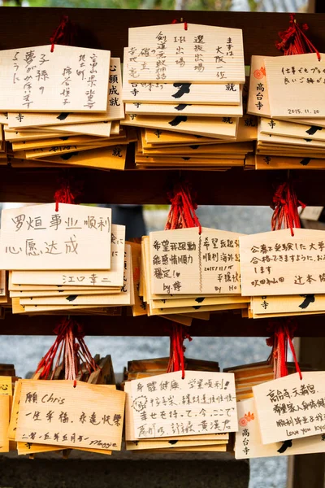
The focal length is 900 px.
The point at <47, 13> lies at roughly 45.8 in from the camera.
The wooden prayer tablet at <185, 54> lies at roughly 43.2 in from the camera.
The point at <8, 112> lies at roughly 43.1 in from the camera.
